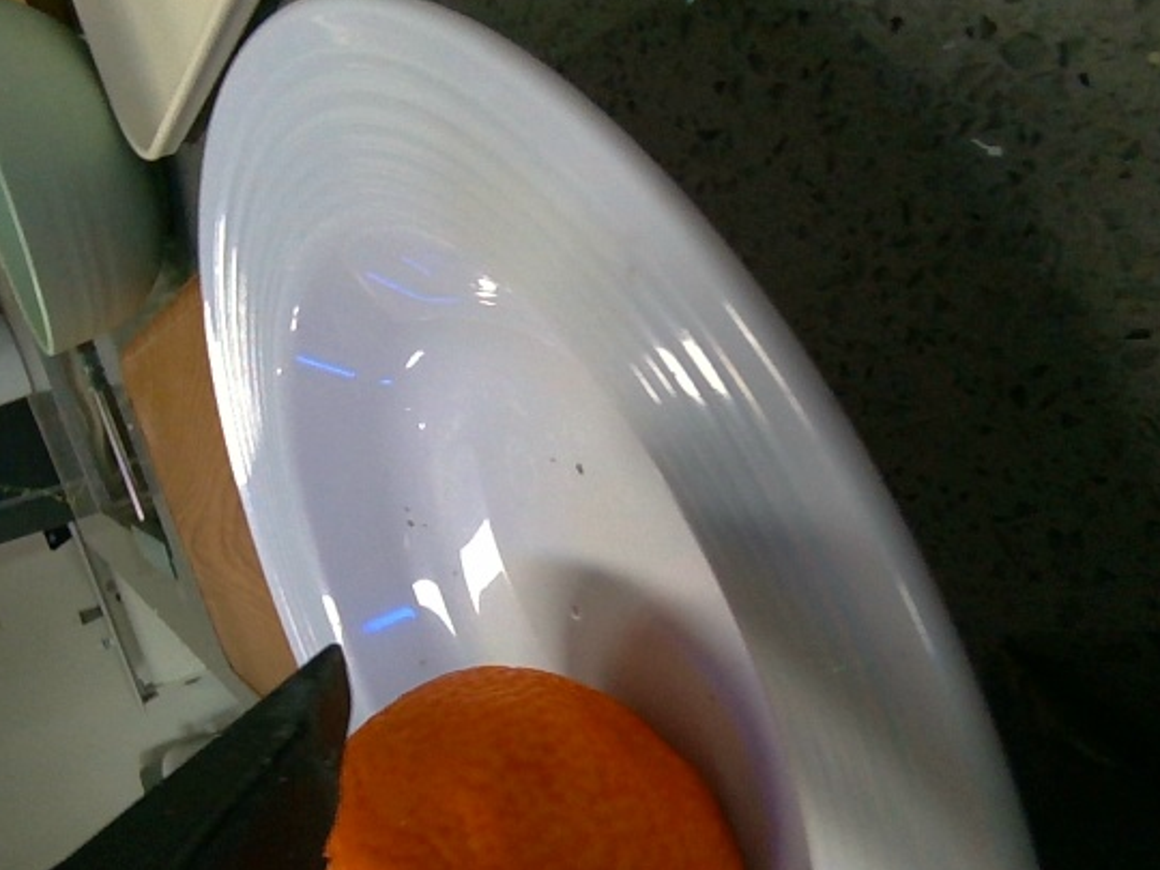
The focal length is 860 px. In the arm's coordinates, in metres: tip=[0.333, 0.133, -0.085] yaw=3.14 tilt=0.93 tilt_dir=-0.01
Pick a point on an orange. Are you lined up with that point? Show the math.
Orange: pixel (523, 836)
Spot straight below the gripper: (827, 575)
Gap right in the picture ≈ -0.009 m
Gap up in the picture ≈ -0.031 m
Picture right, in the arm's axes = (cos(yaw), sin(yaw)) = (cos(3.14), sin(3.14)) = (-1.000, 0.002)
Picture up, in the arm's axes = (-sin(yaw), cos(yaw)) = (-0.002, -1.000)
Move = gap right · picture right + gap up · picture up = -0.009 · (-1.000, 0.002) + (-0.031) · (-0.002, -1.000) = (0.009, 0.031) m
Goal = tip + move = (0.333, 0.133) + (0.009, 0.031) = (0.342, 0.164) m
Length of the move = √(0.009² + 0.031²) = 0.032 m
Lined up (within 0.02 m)? 0.032 ≥ 0.02, so no
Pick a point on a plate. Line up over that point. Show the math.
Plate: pixel (531, 432)
Spot straight below the gripper: (827, 575)
Gap right in the picture ≈ -0.060 m
Gap up in the picture ≈ -0.001 m
Picture right, in the arm's axes = (cos(yaw), sin(yaw)) = (cos(3.14), sin(3.14)) = (-1.000, 0.002)
Picture up, in the arm's axes = (-sin(yaw), cos(yaw)) = (-0.002, -1.000)
Move = gap right · picture right + gap up · picture up = -0.060 · (-1.000, 0.002) + (-0.001) · (-0.002, -1.000) = (0.060, 0.001) m
Goal = tip + move = (0.333, 0.133) + (0.060, 0.001) = (0.393, 0.134) m
Length of the move = √(0.060² + 0.001²) = 0.060 m
Lined up to begin with (within 0.02 m)? 0.060 ≥ 0.02, so no
